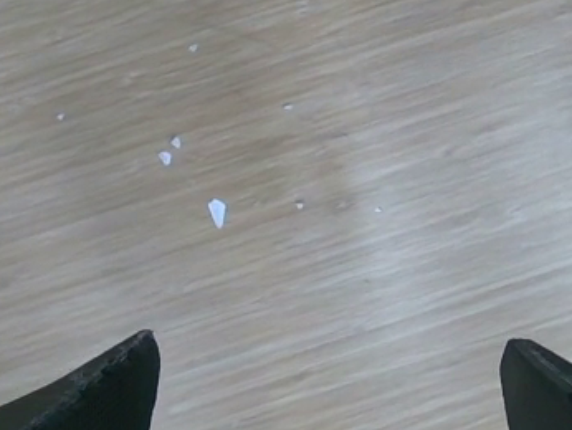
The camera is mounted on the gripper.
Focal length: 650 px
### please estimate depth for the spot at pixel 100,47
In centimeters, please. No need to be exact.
37

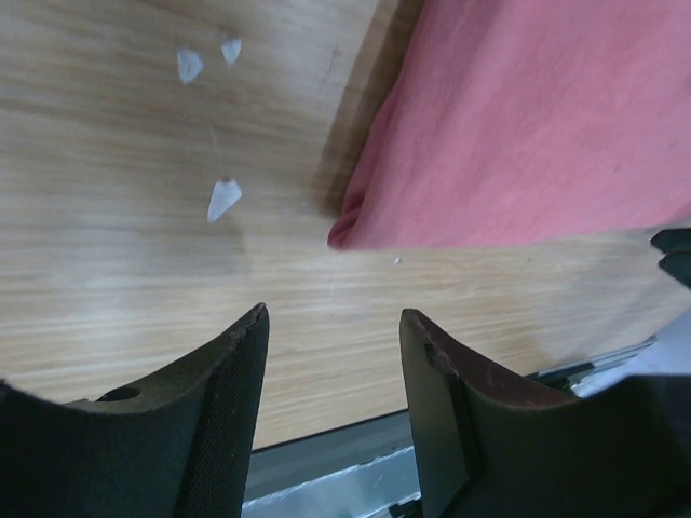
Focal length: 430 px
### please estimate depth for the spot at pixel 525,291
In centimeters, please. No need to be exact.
29

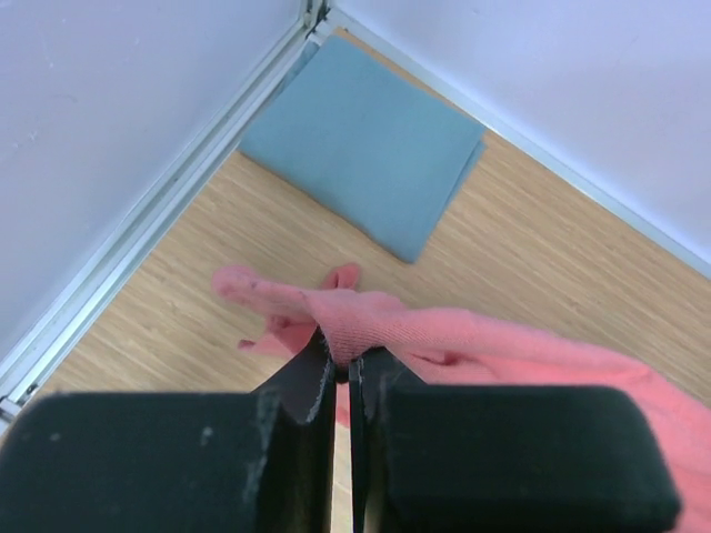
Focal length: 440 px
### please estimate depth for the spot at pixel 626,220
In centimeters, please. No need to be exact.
65

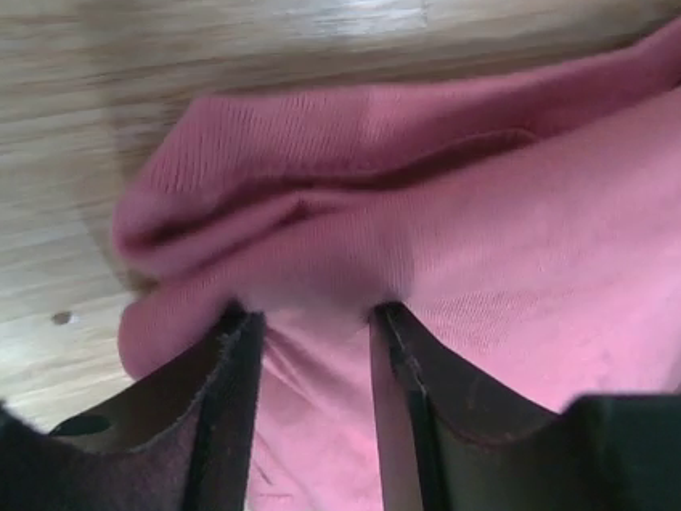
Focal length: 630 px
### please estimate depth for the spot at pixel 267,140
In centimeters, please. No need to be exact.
12

